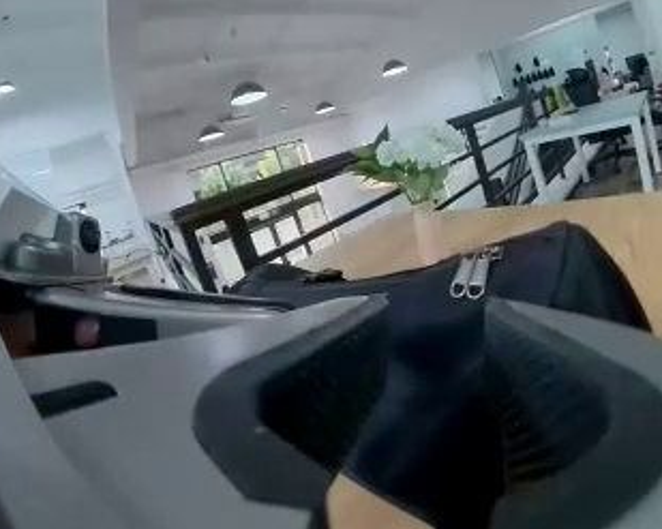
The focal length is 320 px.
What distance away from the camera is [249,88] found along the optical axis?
4.044 meters

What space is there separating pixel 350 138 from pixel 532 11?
4.149m

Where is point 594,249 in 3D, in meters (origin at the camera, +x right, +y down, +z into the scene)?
(0.137, 0.002, 0.139)

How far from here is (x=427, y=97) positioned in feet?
16.408

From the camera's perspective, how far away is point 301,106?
5972 millimetres

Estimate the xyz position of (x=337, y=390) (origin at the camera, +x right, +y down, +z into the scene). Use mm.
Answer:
(1, 36, 98)

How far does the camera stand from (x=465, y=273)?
173mm

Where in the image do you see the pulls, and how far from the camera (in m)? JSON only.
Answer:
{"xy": [478, 273], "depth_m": 0.165}

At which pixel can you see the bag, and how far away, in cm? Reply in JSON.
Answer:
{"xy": [547, 264], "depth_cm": 13.7}

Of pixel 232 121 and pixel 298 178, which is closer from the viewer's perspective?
pixel 298 178

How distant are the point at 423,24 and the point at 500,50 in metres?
1.633

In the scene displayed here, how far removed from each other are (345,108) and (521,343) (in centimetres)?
648.6

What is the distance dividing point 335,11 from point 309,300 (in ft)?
18.011

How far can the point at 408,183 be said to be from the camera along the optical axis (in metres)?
0.563

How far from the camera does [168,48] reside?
156.21 inches

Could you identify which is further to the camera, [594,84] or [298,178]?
[594,84]

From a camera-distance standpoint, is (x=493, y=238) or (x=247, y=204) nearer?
(x=493, y=238)

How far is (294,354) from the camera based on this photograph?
0.084 meters

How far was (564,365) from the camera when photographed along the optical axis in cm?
6.8
